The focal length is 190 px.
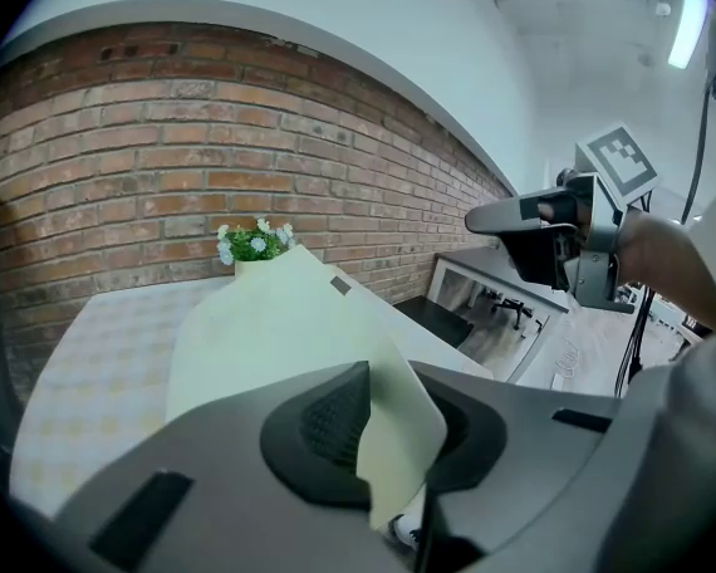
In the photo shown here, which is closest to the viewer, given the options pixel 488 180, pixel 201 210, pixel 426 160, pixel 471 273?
pixel 201 210

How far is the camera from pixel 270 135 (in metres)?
0.41

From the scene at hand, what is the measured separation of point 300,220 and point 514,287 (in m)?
1.02

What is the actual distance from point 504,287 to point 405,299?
0.57 meters

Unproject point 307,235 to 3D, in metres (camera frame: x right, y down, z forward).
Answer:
(-0.171, -0.168, 0.609)

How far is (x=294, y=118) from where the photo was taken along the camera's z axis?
1.357 ft

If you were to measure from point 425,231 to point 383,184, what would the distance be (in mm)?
416

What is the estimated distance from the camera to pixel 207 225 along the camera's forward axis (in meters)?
0.42

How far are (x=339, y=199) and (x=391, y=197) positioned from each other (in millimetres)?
253

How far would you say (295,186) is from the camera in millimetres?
516

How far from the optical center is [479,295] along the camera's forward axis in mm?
2340

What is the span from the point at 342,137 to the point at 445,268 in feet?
3.05

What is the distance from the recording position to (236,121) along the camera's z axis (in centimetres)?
34.0

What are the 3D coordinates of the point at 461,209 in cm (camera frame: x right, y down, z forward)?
(71.2, -53.0, 113.3)

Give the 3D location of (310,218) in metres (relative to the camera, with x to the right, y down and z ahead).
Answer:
(-0.156, -0.222, 0.589)

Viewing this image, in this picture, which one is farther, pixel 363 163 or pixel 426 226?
pixel 426 226

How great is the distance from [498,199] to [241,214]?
7.046 ft

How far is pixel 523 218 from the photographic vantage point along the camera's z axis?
12.4 centimetres

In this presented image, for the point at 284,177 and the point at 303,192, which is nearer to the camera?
the point at 284,177

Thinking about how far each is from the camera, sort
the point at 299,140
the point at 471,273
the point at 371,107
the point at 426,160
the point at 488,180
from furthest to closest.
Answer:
the point at 488,180 → the point at 471,273 → the point at 426,160 → the point at 371,107 → the point at 299,140

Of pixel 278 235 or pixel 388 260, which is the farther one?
pixel 388 260

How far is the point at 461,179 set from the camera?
99.8 cm

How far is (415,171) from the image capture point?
2.480ft
